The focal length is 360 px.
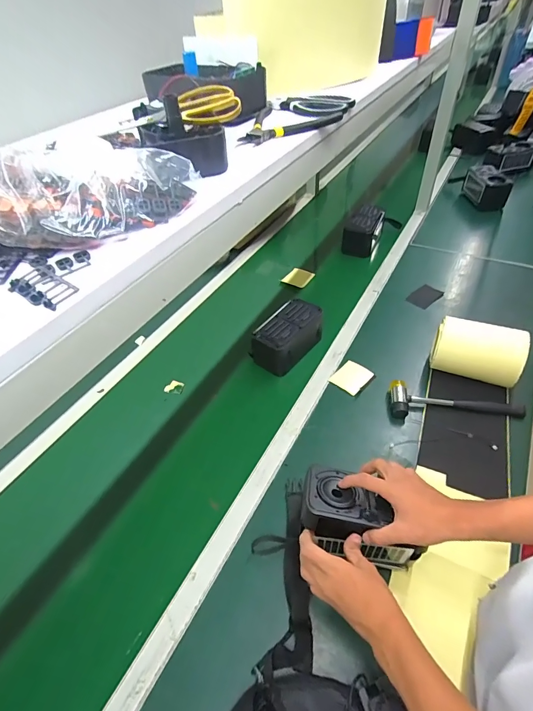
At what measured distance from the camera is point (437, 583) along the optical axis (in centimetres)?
52.9

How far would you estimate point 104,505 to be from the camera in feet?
2.300

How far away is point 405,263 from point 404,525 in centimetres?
84.2

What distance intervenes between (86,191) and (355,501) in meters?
0.494

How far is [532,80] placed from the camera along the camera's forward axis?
1.534m

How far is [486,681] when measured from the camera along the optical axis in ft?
1.224

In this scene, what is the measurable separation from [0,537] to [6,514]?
3.8 centimetres

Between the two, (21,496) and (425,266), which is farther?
(425,266)

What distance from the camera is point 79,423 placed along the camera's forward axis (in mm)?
774

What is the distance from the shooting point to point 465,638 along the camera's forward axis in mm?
486

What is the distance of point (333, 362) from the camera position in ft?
2.792

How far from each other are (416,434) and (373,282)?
49.3 cm

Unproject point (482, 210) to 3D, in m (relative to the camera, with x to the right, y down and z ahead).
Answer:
(0.769, -0.516, 1.295)

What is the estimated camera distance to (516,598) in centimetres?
38.3

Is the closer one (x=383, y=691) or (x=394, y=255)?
(x=383, y=691)

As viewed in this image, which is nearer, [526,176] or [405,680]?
[405,680]

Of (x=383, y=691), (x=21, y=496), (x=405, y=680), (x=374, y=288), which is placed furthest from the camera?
(x=374, y=288)

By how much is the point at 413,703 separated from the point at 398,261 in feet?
3.282

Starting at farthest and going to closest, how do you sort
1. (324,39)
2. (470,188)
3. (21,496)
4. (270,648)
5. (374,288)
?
(470,188) > (374,288) > (21,496) > (324,39) > (270,648)

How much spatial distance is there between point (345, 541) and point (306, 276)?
771 millimetres

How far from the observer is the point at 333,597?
0.441 metres

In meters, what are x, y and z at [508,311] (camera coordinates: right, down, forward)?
(0.640, -0.117, 0.959)

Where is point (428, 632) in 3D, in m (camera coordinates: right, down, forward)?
(0.225, 0.383, 0.504)
